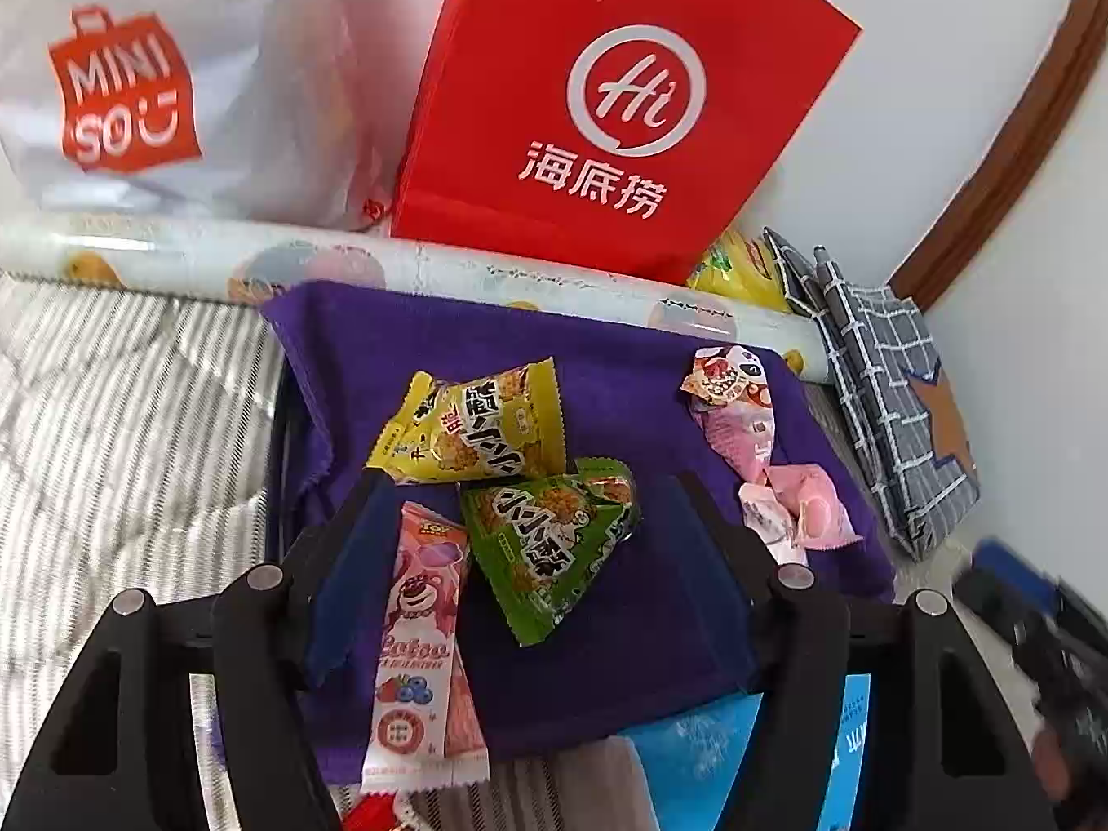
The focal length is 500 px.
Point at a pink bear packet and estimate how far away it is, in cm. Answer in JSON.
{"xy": [421, 647], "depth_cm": 13.0}
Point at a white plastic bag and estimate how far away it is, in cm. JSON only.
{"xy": [156, 51], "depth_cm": 15.0}
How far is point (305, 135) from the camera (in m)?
0.231
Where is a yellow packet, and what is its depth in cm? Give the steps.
Location: (474, 427)
Opposite edges: (459, 384), (468, 480)
Span in the image = sqrt((468 - 459)^2 + (480 - 384)^2) = 96 px
Actual span: about 3.9 cm
Distance = focal length * actual span / span in the image = 500 * 3.9 / 96 = 20.3 cm
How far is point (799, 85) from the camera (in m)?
0.252
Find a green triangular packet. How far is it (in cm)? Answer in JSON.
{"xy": [551, 541], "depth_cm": 17.6}
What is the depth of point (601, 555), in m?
0.176
